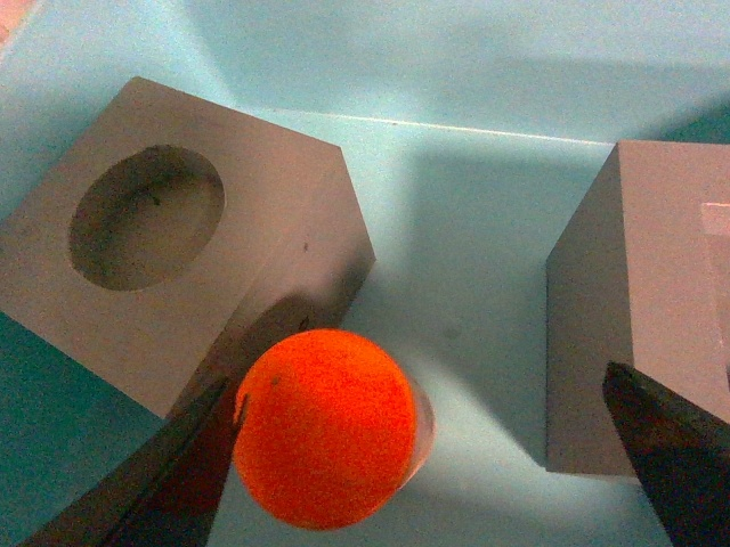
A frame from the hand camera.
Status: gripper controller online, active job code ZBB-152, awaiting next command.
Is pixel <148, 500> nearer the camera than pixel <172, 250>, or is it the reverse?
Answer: Pixel <148, 500>
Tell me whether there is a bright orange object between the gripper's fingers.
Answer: Yes, a bright orange object sits between the gripper's fingers.
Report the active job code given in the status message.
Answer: The active job code is ZBB-152.
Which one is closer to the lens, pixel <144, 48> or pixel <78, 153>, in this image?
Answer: Pixel <78, 153>
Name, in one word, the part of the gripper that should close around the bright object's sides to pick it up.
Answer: Fingers
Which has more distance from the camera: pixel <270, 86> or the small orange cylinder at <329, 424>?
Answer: Pixel <270, 86>
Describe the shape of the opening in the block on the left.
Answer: A round hole
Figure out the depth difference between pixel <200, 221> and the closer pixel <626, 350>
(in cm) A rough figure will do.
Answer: 3 centimeters
